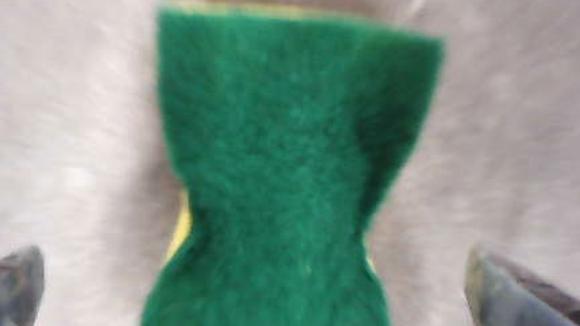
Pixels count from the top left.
* **the sponge L-R distance from jaws:** 0.3 inches to the right
* **remaining TCP advance to the sponge:** 0.6 inches
